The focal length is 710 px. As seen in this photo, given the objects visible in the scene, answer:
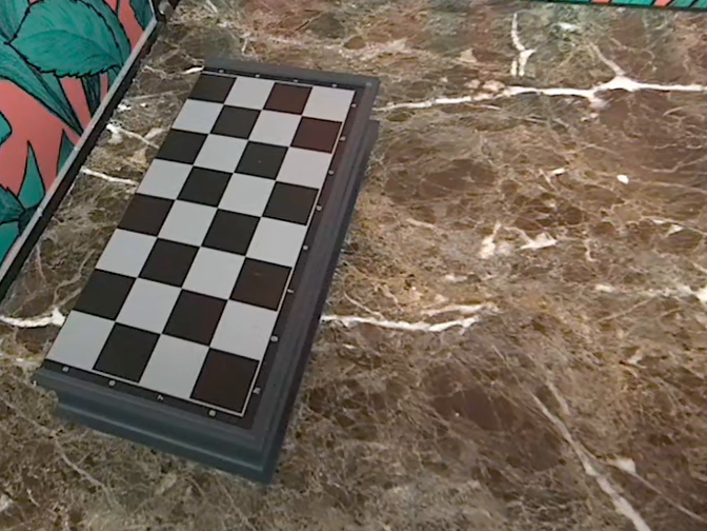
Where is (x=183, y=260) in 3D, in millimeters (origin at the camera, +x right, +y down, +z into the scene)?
(-97, -3, 387)

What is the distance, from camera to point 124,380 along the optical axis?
0.346m

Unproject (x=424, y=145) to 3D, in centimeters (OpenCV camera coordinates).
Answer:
(4.4, -7.7, 48.7)

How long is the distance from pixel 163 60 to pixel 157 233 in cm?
20.9

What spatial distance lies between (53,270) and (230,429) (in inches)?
7.01

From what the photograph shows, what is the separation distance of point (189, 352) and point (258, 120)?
0.527 ft

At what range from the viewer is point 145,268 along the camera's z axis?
38.5 centimetres

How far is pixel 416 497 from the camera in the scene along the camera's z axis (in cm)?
35.5

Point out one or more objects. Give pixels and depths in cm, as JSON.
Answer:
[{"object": "folded chessboard", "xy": [214, 248], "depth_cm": 39.2}]

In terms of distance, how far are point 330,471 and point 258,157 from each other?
177 millimetres

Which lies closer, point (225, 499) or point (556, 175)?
point (225, 499)

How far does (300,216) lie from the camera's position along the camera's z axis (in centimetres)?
40.4

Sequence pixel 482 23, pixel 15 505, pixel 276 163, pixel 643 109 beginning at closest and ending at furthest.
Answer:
pixel 15 505
pixel 276 163
pixel 643 109
pixel 482 23

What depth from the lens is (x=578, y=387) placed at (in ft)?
1.269

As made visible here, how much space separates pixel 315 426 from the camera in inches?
14.72

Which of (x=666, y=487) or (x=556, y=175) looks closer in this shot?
(x=666, y=487)

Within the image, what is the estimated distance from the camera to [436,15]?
56.9 centimetres

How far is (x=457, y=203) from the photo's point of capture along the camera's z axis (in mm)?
458
